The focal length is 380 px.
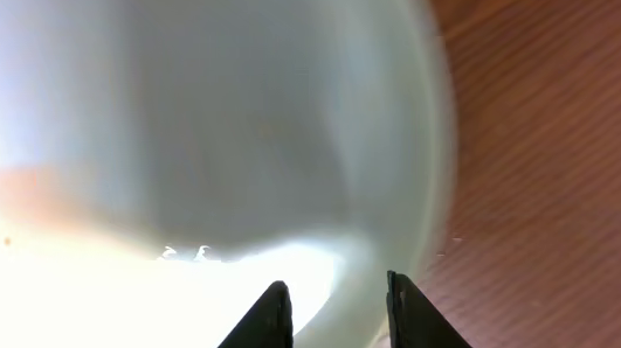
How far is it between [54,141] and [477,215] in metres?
0.133

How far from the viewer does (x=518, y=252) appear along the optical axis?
0.131m

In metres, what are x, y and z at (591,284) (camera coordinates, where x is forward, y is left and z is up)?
(0.136, -0.105, -0.041)

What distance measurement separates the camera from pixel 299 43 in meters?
0.112

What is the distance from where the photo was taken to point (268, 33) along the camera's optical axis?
111 millimetres

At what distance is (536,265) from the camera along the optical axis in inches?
5.21

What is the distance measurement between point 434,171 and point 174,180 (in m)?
0.081

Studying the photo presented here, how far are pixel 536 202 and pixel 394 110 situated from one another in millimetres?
62

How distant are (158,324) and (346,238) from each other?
65mm

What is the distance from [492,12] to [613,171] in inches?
2.85

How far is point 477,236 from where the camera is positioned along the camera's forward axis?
0.423ft

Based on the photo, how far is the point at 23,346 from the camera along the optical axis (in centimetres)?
12.0

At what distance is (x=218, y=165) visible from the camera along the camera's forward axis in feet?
0.376

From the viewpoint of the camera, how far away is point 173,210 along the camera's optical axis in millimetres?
116

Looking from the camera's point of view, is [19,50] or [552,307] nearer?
[19,50]

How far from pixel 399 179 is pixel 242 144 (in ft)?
0.164

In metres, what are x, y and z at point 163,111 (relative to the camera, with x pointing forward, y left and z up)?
(0.111, 0.042, 0.018)

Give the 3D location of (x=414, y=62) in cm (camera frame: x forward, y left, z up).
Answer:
(11.5, -3.2, 3.4)

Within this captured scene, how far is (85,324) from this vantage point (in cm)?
12.1
